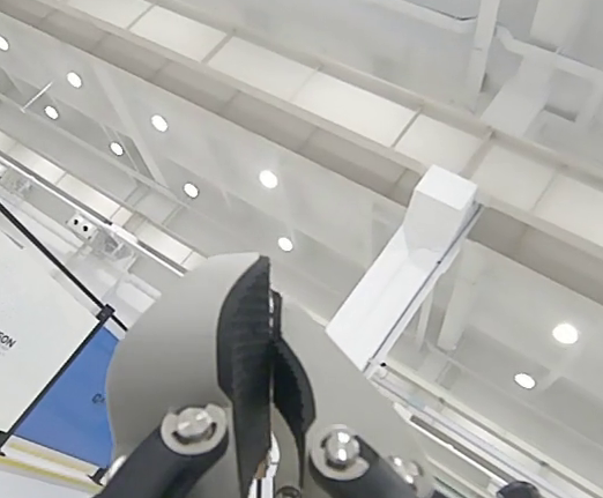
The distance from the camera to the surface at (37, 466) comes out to 3.64 m.
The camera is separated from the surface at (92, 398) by 4.00 m.
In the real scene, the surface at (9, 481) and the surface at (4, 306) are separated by 1.02 m, point to point.
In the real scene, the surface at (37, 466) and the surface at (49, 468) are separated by 0.17 m, point to point.
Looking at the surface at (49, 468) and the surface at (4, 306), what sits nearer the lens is the surface at (4, 306).
